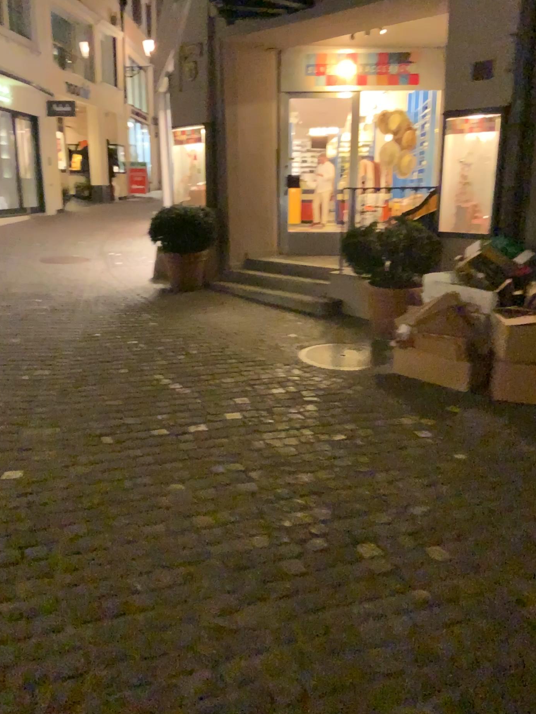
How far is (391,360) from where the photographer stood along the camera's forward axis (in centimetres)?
454

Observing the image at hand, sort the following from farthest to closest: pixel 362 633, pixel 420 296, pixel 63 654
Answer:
pixel 420 296
pixel 362 633
pixel 63 654

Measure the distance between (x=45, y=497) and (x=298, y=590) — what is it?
48.2 inches

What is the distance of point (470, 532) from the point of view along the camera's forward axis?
255 centimetres

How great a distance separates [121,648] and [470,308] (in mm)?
3270

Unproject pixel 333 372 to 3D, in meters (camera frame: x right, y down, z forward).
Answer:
(0.48, 0.11, 4.52)

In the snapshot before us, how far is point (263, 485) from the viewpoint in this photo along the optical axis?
2880mm

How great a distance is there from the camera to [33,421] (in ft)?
11.5

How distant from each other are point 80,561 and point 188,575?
41cm

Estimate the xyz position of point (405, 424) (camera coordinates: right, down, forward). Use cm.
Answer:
(81, 40, 363)

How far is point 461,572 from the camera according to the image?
7.51 ft

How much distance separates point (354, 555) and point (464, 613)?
449 millimetres

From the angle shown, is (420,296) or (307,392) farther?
(420,296)

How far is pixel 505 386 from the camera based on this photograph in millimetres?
4031

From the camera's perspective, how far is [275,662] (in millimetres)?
1832

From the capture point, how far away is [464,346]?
4228 mm

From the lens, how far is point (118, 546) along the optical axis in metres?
2.37

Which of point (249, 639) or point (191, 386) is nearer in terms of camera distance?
point (249, 639)

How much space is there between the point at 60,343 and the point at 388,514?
3.30m

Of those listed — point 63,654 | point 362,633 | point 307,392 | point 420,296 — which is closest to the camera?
point 63,654

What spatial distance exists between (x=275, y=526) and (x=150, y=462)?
82 centimetres

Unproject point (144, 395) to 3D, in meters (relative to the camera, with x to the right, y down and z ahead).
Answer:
(-0.78, 0.25, 3.94)

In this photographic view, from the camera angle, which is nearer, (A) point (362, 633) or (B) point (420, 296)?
(A) point (362, 633)
